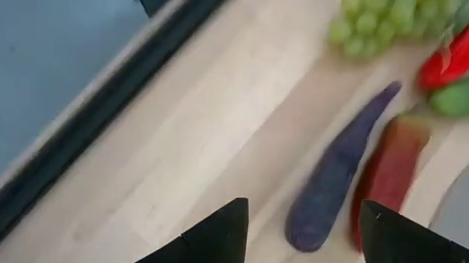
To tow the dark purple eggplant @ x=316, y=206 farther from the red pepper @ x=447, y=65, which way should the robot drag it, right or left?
Left
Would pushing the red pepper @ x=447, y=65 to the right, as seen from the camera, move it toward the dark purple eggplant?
No
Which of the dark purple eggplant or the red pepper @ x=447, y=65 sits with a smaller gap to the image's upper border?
The red pepper
